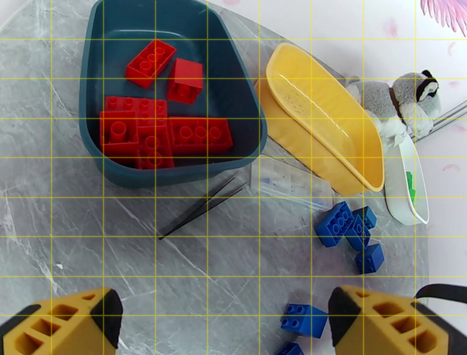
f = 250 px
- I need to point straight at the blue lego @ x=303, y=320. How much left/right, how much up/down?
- 7.7 centimetres to the right / 14.0 centimetres down
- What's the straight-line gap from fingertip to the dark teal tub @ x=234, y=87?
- around 21.9 centimetres
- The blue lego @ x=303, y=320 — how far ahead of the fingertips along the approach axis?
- around 6.7 centimetres
